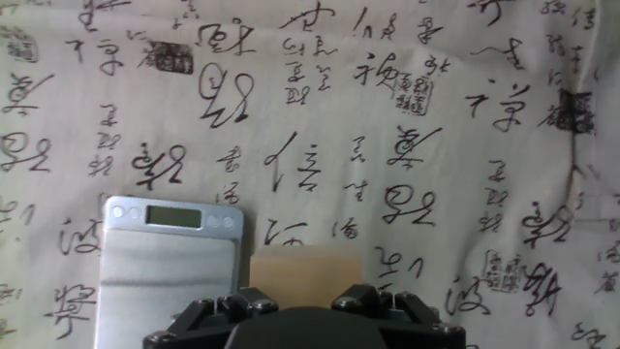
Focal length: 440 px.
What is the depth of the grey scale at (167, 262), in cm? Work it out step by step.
Actual span ≈ 10.5 cm
Opposite edges: (99, 271), (238, 281)
Apparent span = √((238 - 99)² + (281 - 271)²) = 139 px
Distance from the camera = focal length × actual span / apparent span = 440 × 10.5 / 139 = 33.2 cm
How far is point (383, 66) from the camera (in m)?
0.326
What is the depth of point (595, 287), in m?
0.342
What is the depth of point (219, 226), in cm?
33.6
